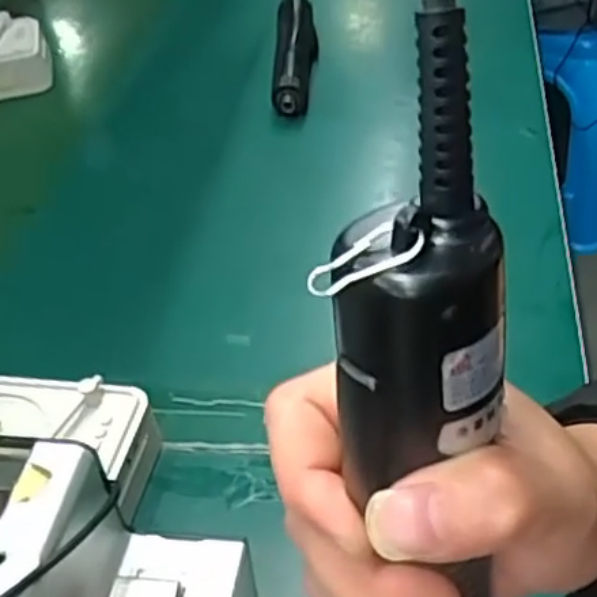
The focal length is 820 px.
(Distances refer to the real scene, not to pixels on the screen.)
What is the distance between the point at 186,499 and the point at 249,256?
0.314m

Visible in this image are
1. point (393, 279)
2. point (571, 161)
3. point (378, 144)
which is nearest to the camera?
point (393, 279)

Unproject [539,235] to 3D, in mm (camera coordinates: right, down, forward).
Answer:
(197, -52, 653)

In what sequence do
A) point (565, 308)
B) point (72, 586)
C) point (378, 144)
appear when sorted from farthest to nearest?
point (378, 144) > point (565, 308) > point (72, 586)

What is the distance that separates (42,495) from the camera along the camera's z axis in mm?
328

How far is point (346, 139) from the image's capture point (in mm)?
768

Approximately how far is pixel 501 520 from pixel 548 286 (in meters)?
0.463

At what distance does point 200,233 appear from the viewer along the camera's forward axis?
0.778 m

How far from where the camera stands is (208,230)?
2.538 ft

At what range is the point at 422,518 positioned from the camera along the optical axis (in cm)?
18.0

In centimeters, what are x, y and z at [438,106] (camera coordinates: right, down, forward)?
(2.8, -3.8, 16.1)

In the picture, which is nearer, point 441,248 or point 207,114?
point 441,248

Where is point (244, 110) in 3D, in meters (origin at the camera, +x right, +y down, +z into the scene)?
(-0.049, -0.179, 0.801)

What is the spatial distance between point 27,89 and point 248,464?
0.565 meters

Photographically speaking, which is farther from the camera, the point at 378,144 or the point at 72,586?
the point at 378,144

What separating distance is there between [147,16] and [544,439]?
2.804 ft

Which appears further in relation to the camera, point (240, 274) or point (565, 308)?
point (240, 274)

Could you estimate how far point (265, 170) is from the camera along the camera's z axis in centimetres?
77.5

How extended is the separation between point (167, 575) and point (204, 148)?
49.3cm

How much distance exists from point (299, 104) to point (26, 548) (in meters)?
0.564

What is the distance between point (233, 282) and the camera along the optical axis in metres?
0.777

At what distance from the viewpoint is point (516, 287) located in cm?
63.1

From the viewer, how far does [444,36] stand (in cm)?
15.5
